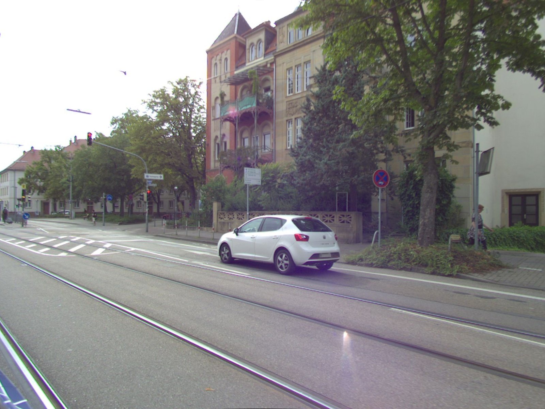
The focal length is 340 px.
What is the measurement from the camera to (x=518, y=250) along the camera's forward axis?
13.5 metres

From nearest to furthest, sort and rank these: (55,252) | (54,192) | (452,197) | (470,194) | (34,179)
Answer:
(55,252), (452,197), (470,194), (54,192), (34,179)

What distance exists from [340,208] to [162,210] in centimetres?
6279

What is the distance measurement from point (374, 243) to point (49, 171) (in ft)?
263

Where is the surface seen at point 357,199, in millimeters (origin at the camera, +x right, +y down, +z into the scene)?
(4163, -243, 16835)

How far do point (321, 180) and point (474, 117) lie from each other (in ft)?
21.8

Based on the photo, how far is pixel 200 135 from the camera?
38.3 meters

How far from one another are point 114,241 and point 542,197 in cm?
2445

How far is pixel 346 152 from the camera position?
13976 millimetres

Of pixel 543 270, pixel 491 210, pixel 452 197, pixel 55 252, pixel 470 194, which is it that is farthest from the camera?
pixel 491 210

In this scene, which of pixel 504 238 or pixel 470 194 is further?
pixel 470 194

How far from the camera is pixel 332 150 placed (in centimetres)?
1410

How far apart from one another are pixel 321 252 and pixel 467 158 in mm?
14293

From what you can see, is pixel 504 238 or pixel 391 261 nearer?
pixel 391 261

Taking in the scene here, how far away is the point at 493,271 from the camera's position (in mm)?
8824

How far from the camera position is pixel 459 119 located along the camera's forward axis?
365 inches

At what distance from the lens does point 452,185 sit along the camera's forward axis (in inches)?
517

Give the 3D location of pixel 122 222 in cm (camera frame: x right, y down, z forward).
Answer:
(-1752, 208, 3919)

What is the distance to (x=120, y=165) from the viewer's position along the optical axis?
40.5 meters

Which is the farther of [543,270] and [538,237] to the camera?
[538,237]

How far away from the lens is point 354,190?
1677 centimetres

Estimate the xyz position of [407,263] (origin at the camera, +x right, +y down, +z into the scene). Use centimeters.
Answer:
(381, 162, 975)

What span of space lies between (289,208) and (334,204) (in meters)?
2.61
